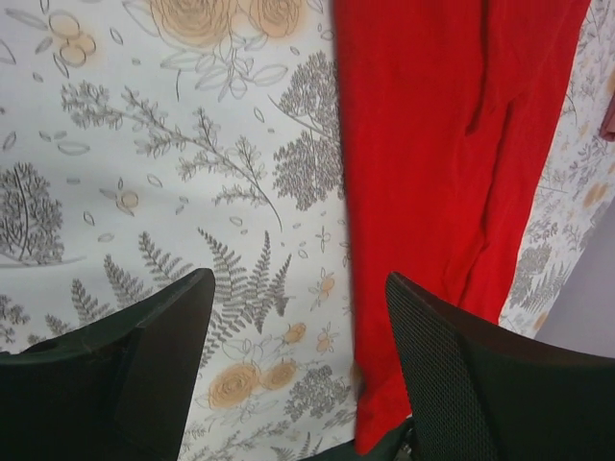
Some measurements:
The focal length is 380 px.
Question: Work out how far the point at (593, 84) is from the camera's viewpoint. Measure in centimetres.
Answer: approximately 40.0 cm

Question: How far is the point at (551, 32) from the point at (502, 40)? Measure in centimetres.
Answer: approximately 4.9 cm

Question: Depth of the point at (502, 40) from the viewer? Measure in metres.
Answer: approximately 0.259 m

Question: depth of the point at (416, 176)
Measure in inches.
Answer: approximately 10.9 in

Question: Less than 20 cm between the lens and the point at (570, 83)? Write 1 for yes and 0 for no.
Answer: 0

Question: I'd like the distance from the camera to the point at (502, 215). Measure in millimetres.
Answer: approximately 386 mm

